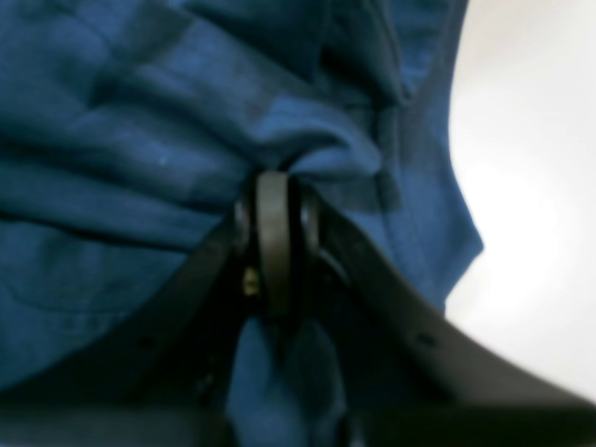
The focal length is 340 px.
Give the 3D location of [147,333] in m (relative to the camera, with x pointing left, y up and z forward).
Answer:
(0.026, -0.019, 0.059)

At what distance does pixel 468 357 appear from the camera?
2.18 inches

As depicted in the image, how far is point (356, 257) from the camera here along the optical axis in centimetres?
8.0

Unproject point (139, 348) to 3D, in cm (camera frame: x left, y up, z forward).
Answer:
(2.6, -2.1, 5.5)

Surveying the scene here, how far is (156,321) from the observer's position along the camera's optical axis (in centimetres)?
6.2

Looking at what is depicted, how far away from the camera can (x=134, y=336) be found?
0.058m

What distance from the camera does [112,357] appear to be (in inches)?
2.10

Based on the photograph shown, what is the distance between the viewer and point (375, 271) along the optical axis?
76 mm

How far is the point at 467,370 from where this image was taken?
0.173 ft

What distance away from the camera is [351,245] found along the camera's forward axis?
0.084 metres

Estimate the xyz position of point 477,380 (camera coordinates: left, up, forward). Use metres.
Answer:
(-0.027, -0.023, 0.051)

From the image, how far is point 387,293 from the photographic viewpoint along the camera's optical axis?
0.228ft
